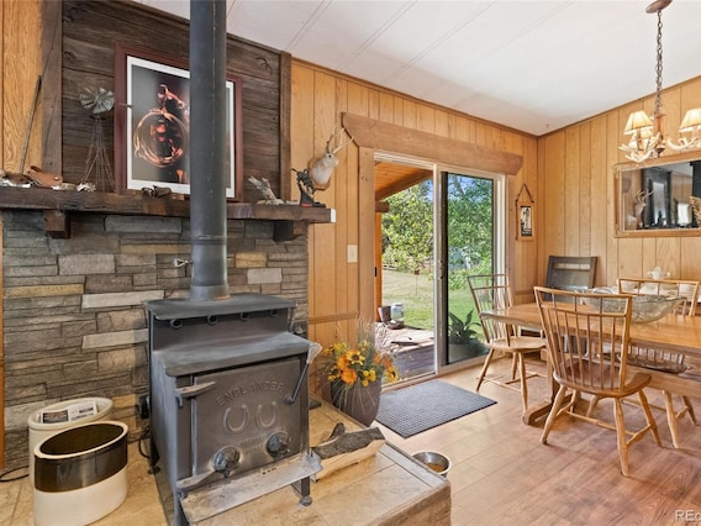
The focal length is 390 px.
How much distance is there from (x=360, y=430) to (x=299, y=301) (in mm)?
885

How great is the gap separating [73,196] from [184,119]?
75cm

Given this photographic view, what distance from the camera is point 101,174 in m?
1.95

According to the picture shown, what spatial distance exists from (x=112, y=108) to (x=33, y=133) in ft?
1.20

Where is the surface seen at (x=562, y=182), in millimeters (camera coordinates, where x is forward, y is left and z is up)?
(4428, -2460, 938)

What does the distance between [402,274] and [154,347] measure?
4042mm

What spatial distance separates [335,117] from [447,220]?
5.03 ft

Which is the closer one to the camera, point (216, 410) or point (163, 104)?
point (216, 410)

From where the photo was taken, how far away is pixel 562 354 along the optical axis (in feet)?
7.62

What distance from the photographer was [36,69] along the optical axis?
1.87 m

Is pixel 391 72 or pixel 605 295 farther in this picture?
pixel 391 72

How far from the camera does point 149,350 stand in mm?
1631

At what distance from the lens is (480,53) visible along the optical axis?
2.81m

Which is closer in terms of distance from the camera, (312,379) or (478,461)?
(478,461)

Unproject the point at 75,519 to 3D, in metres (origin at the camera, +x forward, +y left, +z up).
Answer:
(1.38, 0.96, -0.90)

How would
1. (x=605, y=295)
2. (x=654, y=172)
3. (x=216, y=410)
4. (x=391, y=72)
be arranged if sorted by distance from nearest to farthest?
(x=216, y=410), (x=605, y=295), (x=391, y=72), (x=654, y=172)

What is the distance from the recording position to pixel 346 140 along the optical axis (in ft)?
9.61

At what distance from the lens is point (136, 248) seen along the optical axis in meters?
1.99

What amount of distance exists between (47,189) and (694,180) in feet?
15.7

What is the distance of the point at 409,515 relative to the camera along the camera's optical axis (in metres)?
1.48

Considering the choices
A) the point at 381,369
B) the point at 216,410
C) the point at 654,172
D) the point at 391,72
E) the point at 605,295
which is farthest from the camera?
the point at 654,172

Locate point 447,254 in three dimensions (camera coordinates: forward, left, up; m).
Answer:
(3.74, -0.95, 0.08)

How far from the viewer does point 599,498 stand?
1.89 m
